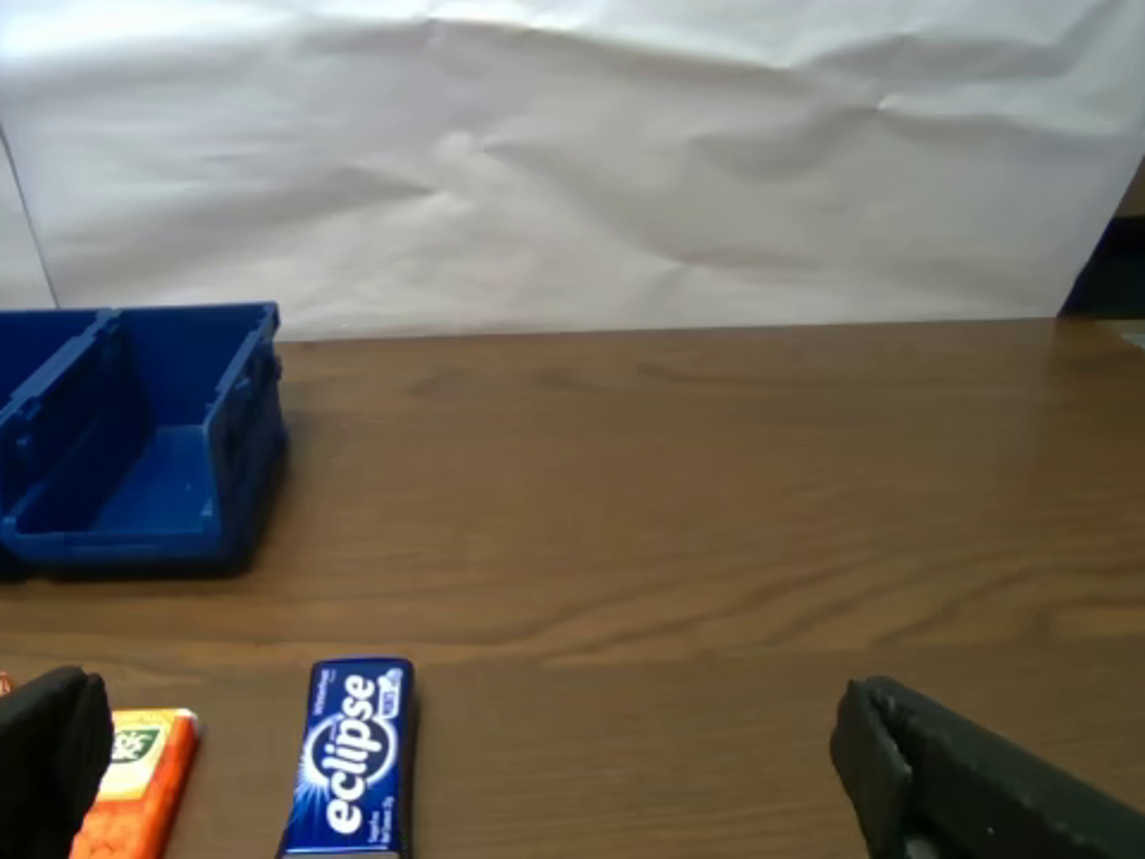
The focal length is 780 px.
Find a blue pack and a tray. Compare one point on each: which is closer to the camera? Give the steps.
Blue pack: pixel (347, 762), depth ≈ 26.1 cm
Tray: pixel (151, 466), depth ≈ 45.8 cm
Compare the depths: 26.1 < 45.8
Closer to the camera: blue pack
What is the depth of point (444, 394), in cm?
54.1
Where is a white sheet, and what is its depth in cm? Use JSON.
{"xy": [554, 165], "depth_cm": 56.3}
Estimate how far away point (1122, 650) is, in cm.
32.8
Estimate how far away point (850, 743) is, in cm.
9.8
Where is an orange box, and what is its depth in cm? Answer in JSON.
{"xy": [141, 764], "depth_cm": 26.7}
